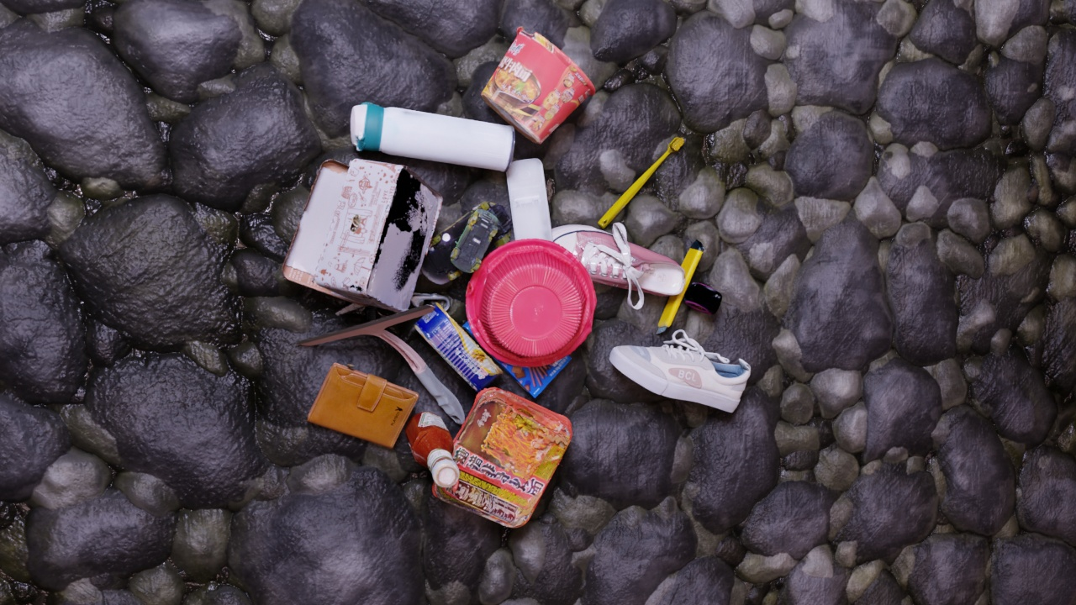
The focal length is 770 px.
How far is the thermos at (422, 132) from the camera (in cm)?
108.1
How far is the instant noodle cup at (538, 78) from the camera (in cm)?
108.3
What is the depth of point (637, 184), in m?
1.190
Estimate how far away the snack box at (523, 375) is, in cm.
116.9
